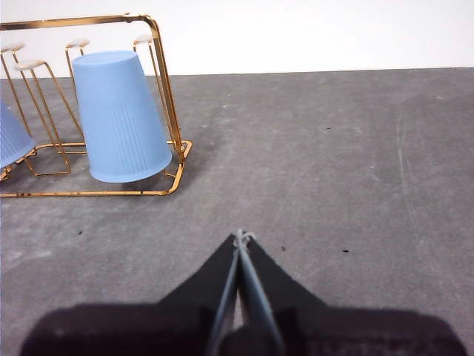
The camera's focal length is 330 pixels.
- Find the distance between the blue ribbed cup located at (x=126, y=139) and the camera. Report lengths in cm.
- The blue ribbed cup located at (x=126, y=139) sits about 30.6 centimeters away.
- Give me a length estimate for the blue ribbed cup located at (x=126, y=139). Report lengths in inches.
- Roughly 4.6 inches.
